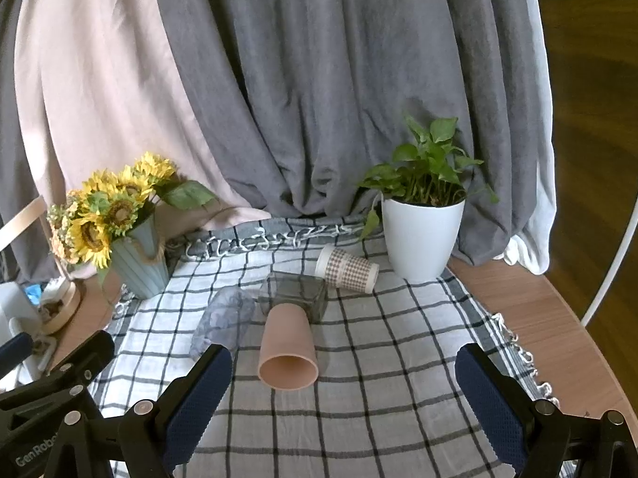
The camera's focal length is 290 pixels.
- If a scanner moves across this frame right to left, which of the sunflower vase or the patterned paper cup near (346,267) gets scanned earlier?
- The patterned paper cup.
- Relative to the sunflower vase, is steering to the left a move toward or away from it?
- Toward.
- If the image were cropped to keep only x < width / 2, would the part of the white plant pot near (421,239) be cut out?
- Yes.
